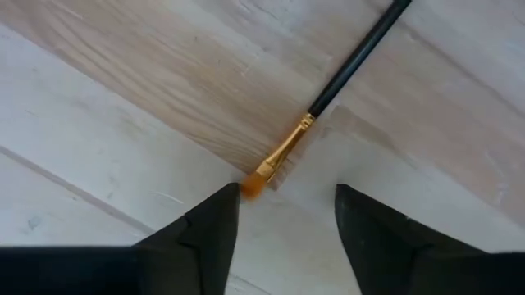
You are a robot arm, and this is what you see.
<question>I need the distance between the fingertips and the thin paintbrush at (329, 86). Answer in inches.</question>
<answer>1.8 inches</answer>
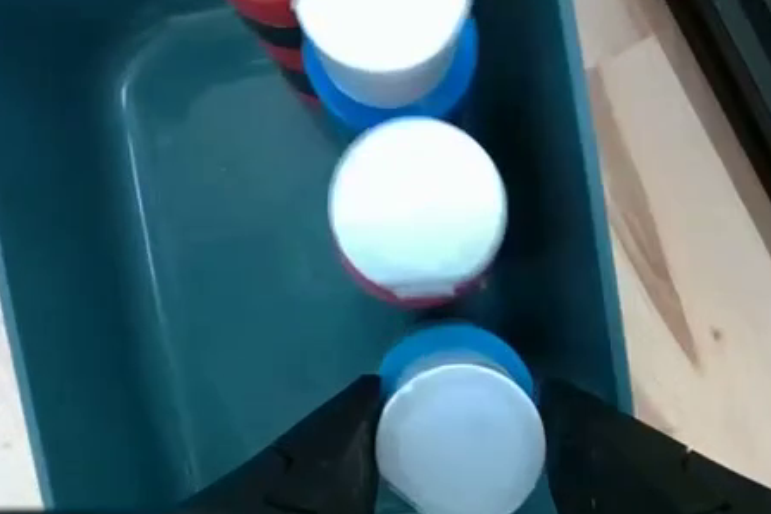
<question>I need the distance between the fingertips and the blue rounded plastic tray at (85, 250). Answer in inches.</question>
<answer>5.0 inches</answer>
